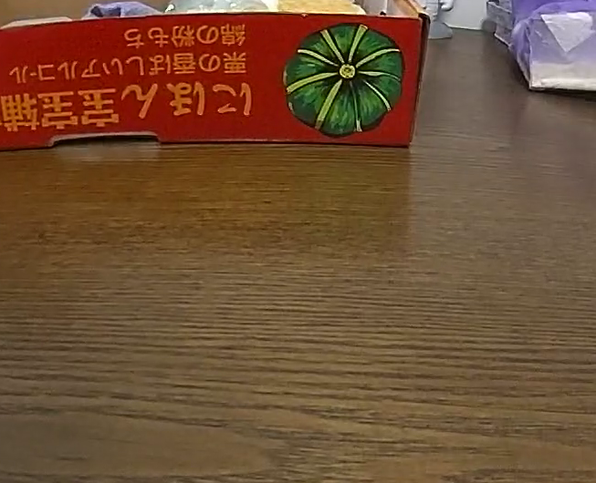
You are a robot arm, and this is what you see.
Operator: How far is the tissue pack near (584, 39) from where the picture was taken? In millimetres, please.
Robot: ~442 mm
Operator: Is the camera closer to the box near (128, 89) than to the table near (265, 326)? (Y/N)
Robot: N
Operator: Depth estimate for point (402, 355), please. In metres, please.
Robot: ~0.21 m
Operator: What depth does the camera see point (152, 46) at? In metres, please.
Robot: ~0.32 m
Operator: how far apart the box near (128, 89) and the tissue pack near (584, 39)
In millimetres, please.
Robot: ~317 mm
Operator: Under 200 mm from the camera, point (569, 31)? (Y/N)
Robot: N
